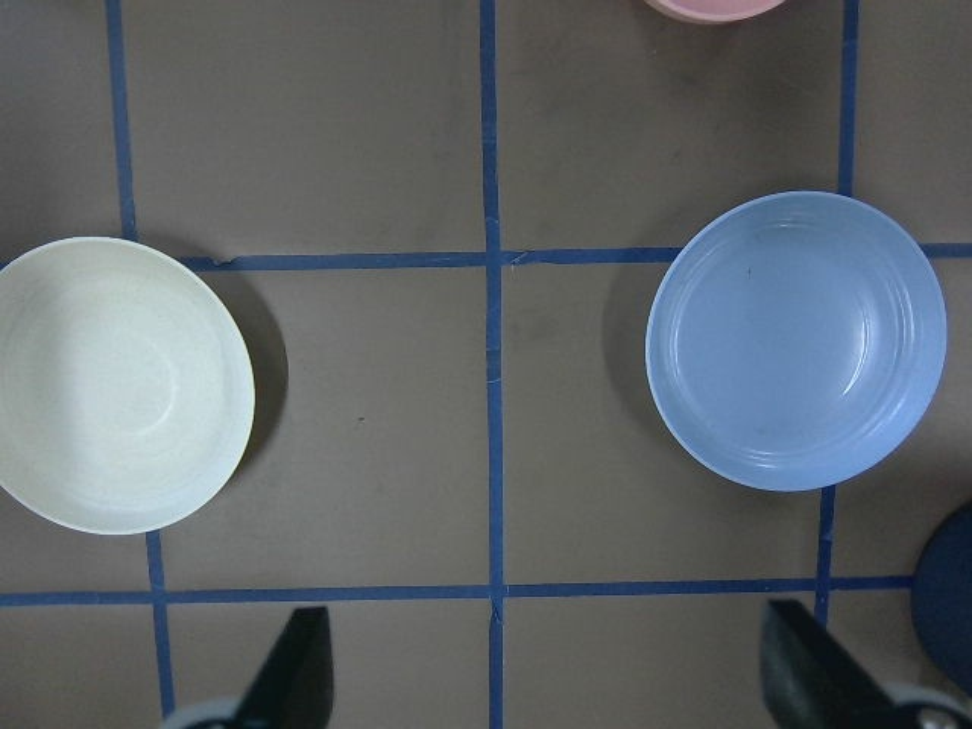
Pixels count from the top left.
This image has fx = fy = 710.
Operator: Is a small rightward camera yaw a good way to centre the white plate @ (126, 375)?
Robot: No.
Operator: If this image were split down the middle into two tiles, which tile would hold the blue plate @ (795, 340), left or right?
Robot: Right.
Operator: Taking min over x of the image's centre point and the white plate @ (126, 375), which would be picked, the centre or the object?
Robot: The object.
